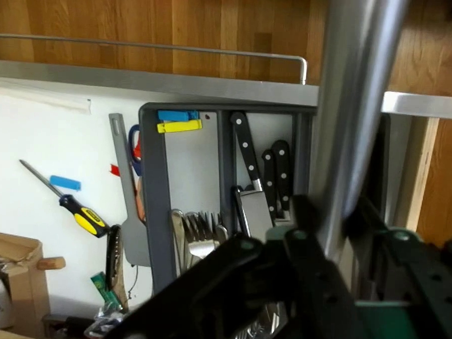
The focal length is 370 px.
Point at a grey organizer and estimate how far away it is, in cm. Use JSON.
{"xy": [155, 201], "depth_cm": 56.4}
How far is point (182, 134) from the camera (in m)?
0.545
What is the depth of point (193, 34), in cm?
117.2
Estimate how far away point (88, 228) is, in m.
0.620
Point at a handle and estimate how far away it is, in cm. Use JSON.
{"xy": [359, 100], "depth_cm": 12.2}
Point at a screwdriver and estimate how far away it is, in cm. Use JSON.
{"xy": [83, 215], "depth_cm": 62.1}
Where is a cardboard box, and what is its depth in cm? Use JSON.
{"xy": [28, 290], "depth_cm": 67.8}
